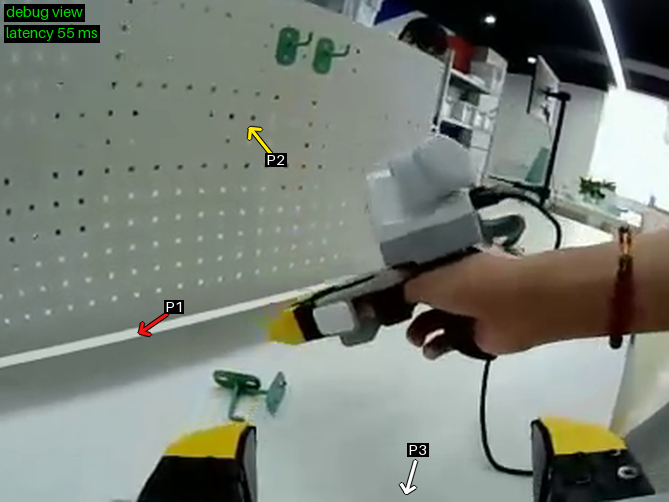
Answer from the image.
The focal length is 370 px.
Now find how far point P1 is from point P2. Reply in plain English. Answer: Straight line: 25.2 centimeters.
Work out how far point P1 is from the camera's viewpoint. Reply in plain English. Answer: Roughly 35.7 centimeters.
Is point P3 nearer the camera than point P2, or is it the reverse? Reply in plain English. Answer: It's point P3.
